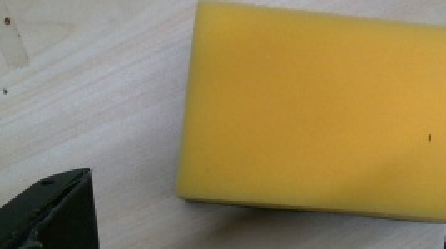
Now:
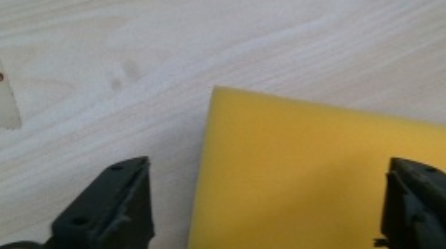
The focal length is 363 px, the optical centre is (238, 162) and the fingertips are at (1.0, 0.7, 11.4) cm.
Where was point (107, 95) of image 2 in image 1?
[105, 31]
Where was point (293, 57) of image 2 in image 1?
out of view
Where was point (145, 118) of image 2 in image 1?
[143, 49]
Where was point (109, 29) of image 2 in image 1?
out of view
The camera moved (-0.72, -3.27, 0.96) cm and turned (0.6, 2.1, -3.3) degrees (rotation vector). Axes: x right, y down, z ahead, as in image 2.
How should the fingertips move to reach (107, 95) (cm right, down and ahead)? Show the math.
In image 1: (105, 31)
Lens distortion: small
Corrected for the turn = (105, 31) rotated by (-0.6, -2.1, 3.3) degrees = (98, 26)
Shift in y = 26 - 95 = -69 px
Pixels from centre = 26 - 162 = -136 px
Depth = (focal length × move down - pixels from centre × move ahead) / shift = (363 × (-3.27) - (-136) × 0.96) / (-69) = (-1187.01 - (-130.56)) / (-69) = -1056.45 / (-69) = 15.3 cm
Right of the camera = (x - centre x) × depth / focal length = (107 - 238) × 15.3 / 363 = -5.5 cm
Down from the camera = (y - centre y) × depth / focal length = (95 - 162) × 15.3 / 363 = -2.8 cm
Offset = (right, down, depth) - fingertips = (-5.5, -2.8, 15.3) - (1.0, 0.7, 11.4) = (-6.5, -3.5, 3.9) cm
Is that point where the fingertips would close? no
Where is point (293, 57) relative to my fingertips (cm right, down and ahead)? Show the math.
In image 1: out of view, so can't triangulate
Depth ≈ 16.0 cm
Right of the camera = (x - centre x) × depth / focal length = (293 - 238) × 16.0 / 363 = 2.4 cm
Down from the camera = (y - centre y) × depth / focal length = (57 - 162) × 16.0 / 363 = -4.6 cm
Offset = (right, down, depth) - fingertips = (2.4, -4.6, 16.0) - (1.0, 0.7, 11.4) = (1.4, -5.3, 4.6) cm
Is that point where the fingertips would close? no
